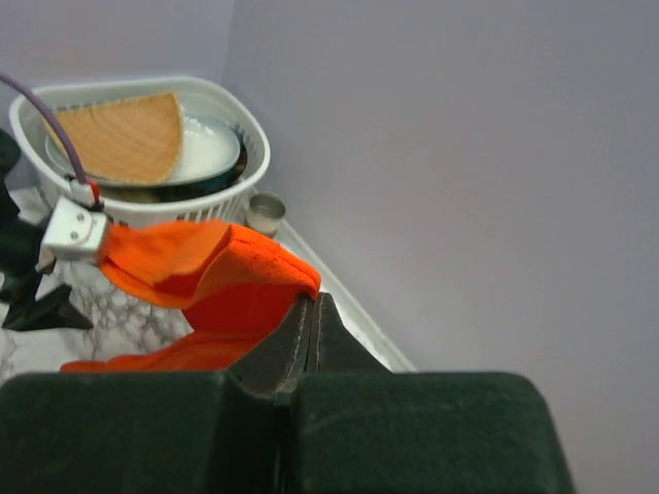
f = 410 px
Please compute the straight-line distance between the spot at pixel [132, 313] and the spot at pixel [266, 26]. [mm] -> 571 mm
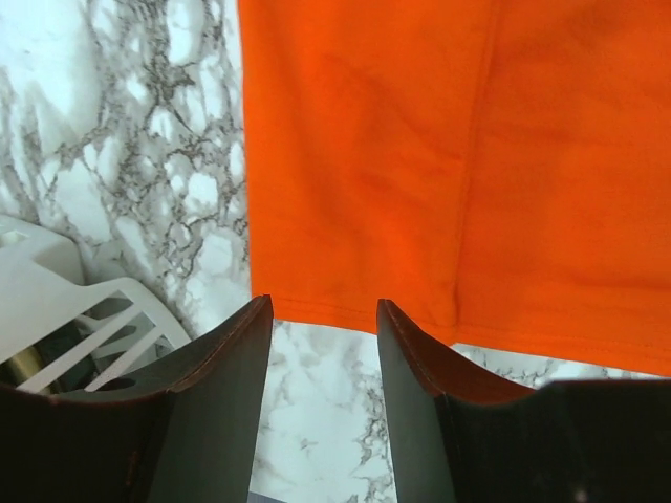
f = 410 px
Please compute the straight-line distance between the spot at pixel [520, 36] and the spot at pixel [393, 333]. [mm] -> 156 mm
